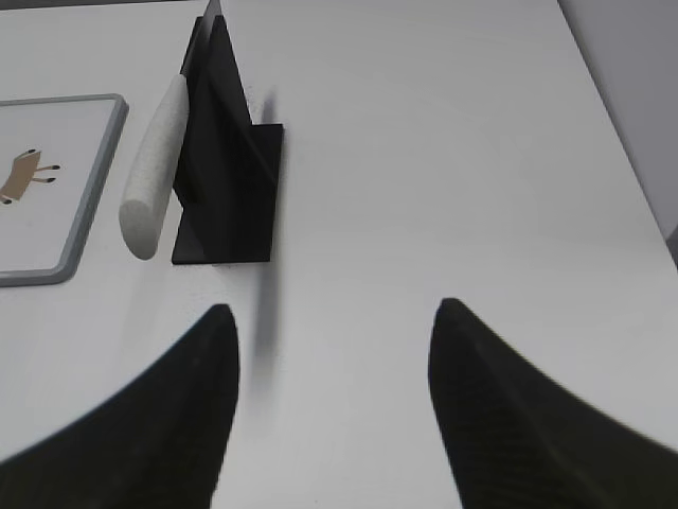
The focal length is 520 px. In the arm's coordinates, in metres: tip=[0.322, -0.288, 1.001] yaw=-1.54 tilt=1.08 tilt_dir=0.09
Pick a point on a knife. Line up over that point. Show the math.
Knife: at (149, 175)
Where the gripper would land: below the picture
Error right in the picture ≈ -0.100 m
Error up in the picture ≈ 0.133 m
Picture right, in the arm's axes = (cos(yaw), sin(yaw)) = (cos(-1.54), sin(-1.54)) = (0.031, -1.000)
Picture up, in the arm's axes = (-sin(yaw), cos(yaw)) = (1.000, 0.031)
Move = error right · picture right + error up · picture up = -0.100 · (0.031, -1.000) + 0.133 · (1.000, 0.031) = (0.130, 0.104) m
Goal = tip + move = (0.322, -0.288) + (0.130, 0.104) = (0.452, -0.184) m
Distance to move = √(0.130² + 0.104²) = 0.166 m
Lined up already (within 0.02 m)? 0.166 ≥ 0.02, so no
